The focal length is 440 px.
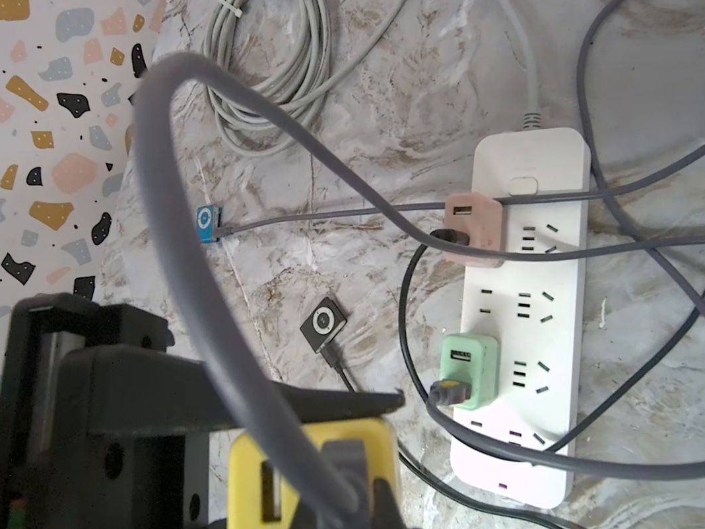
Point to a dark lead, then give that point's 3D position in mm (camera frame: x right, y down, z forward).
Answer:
(332, 354), at (-18, 75, 399)

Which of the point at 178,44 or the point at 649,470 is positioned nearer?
the point at 649,470

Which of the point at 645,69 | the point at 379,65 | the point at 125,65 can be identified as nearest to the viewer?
the point at 645,69

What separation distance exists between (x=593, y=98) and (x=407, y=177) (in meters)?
0.147

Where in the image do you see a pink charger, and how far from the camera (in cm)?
[472,218], 27.5 cm

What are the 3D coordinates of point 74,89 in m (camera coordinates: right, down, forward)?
(-0.398, -0.233, 0.621)

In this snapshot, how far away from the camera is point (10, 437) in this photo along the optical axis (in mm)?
109

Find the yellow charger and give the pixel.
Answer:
(261, 493)

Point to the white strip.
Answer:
(555, 297)

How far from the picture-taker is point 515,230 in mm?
306

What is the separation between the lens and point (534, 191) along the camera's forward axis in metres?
0.302

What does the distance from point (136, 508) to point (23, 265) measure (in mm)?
653

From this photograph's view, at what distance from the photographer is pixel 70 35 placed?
602 mm

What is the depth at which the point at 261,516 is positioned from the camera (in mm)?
93

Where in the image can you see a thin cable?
(336,214)

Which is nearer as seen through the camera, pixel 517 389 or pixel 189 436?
pixel 189 436

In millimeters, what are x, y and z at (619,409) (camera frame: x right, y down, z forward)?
(169, 86, 287)

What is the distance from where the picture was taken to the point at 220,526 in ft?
0.451

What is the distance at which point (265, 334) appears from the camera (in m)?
0.451

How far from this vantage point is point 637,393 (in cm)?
28.3

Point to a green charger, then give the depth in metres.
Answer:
(468, 368), 0.267 metres

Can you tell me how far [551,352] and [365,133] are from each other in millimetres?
240

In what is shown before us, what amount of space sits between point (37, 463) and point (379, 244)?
309 millimetres
